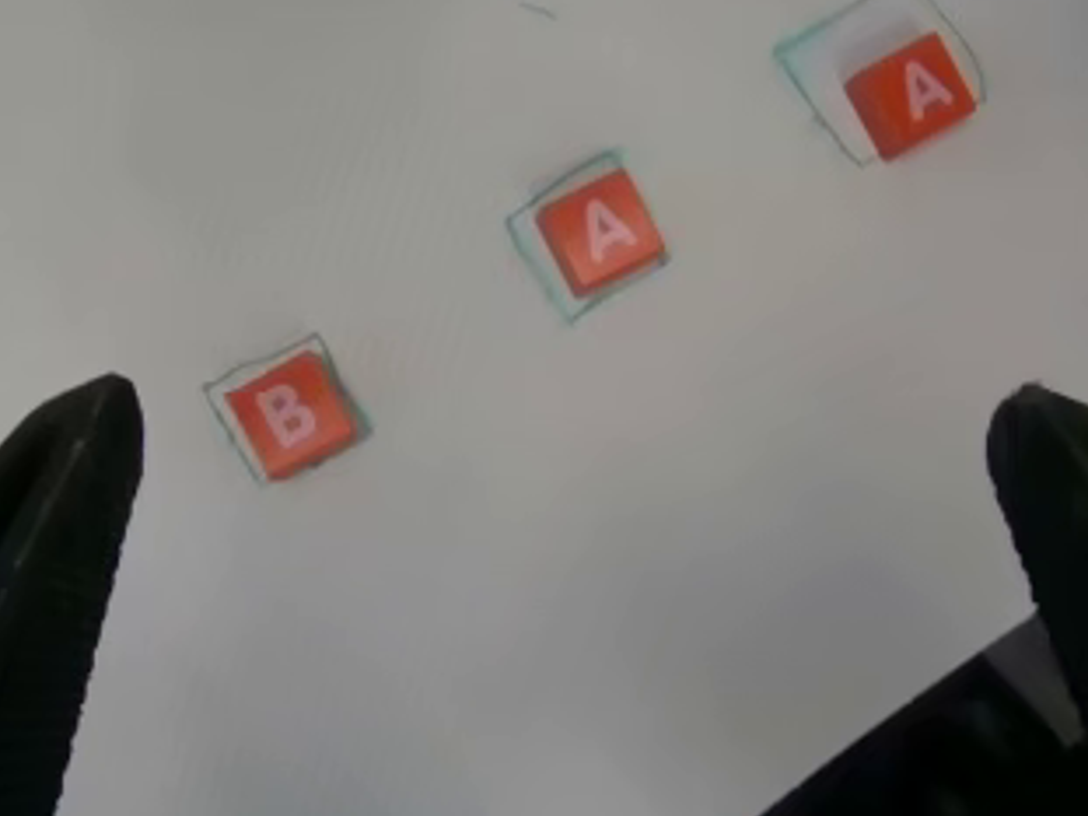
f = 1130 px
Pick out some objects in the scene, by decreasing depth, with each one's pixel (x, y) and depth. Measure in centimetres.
- red letter block: [911, 96], 36.4 cm
- red letter block: [603, 232], 35.2 cm
- red letter block: [292, 415], 34.1 cm

